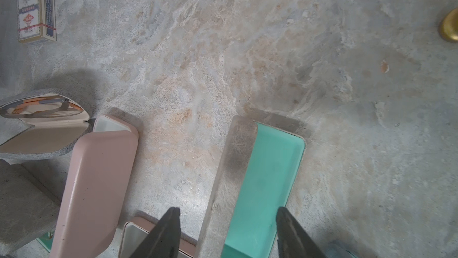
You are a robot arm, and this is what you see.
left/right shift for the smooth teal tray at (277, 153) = right: 5.3 centimetres
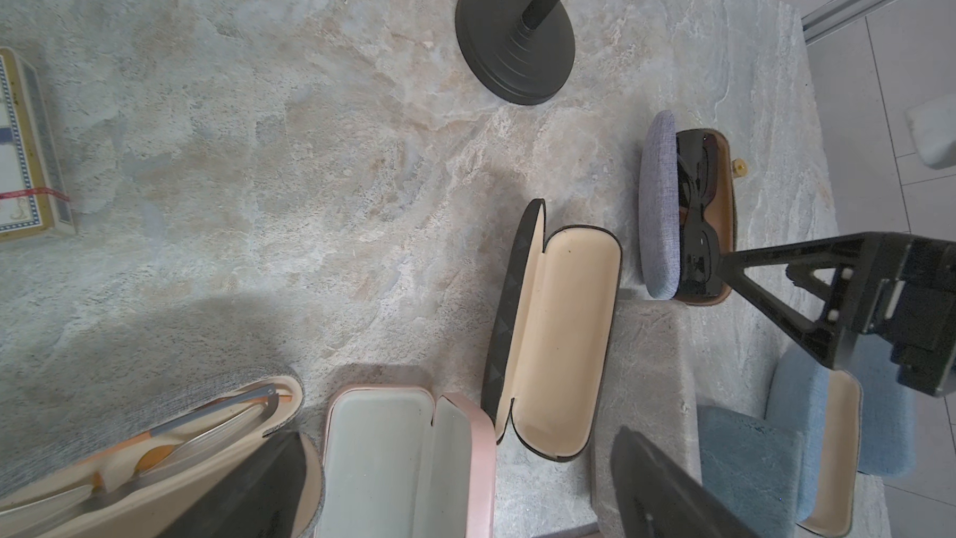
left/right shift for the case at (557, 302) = right: 8.0 centimetres
